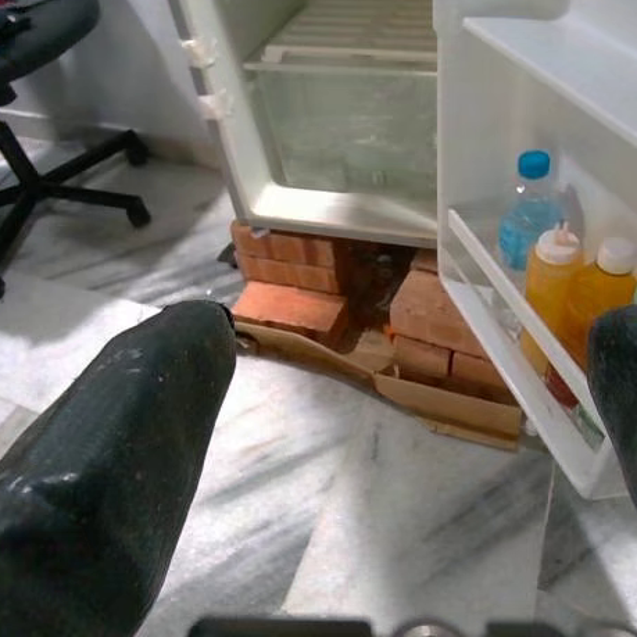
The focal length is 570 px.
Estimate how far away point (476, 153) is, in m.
0.594
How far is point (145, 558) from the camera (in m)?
0.068
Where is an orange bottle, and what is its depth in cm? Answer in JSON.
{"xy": [602, 286], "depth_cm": 47.9}
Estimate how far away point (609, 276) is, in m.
0.474
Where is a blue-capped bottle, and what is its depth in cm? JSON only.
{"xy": [534, 213], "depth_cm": 55.5}
